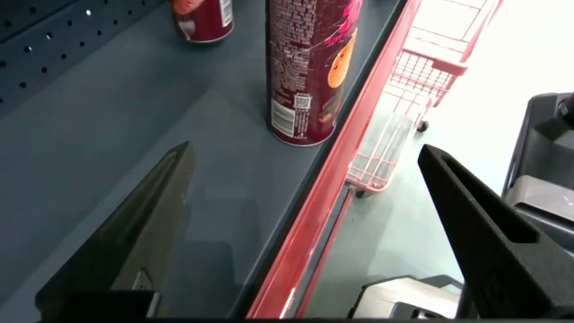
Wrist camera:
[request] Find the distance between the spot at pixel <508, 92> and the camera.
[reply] 151.8 centimeters
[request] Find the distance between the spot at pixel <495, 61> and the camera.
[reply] 165.4 centimeters
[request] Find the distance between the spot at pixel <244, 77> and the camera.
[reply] 31.2 centimeters
